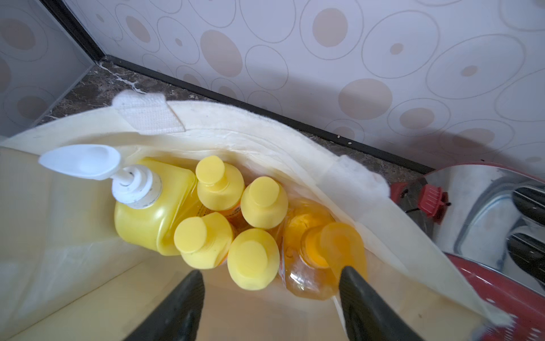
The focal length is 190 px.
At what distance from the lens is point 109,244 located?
20.4cm

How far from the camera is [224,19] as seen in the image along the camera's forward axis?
368mm

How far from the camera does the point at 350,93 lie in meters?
0.40

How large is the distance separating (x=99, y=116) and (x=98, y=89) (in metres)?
0.53

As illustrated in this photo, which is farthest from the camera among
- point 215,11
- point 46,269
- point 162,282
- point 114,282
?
point 215,11

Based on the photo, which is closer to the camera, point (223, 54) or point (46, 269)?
point (46, 269)

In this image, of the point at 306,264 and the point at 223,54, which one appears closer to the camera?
the point at 306,264

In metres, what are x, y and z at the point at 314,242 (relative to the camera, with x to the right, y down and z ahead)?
(0.039, 0.061, 0.173)

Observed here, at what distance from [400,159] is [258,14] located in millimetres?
443

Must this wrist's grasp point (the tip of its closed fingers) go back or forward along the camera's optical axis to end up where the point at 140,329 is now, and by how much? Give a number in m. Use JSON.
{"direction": "back", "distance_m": 0.036}

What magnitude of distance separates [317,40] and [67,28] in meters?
0.66

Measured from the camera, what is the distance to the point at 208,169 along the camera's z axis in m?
0.18

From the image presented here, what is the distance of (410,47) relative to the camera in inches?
11.66

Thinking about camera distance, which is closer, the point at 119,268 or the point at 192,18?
the point at 119,268

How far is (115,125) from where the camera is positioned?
0.15m

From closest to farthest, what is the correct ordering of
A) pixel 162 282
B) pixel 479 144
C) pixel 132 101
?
pixel 132 101
pixel 162 282
pixel 479 144

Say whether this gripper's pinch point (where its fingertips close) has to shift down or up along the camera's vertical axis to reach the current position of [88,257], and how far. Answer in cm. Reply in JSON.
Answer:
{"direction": "down", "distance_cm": 3.0}

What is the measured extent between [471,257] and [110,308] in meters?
0.41

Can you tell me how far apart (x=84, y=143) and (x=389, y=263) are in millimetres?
244

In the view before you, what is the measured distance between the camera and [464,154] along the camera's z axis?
1.374 ft

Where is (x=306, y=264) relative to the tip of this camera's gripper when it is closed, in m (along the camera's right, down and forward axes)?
(0.034, 0.039, 0.097)

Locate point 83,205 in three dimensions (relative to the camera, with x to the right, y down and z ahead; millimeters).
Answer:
(-172, 31, 174)

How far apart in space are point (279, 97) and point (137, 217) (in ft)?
1.30

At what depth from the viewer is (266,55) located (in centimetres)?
40.3

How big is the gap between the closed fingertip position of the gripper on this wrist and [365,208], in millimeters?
75

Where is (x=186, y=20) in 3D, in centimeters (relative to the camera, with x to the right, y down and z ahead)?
(-18.0, -29.2, 40.0)

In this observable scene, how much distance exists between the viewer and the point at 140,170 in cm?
16.8
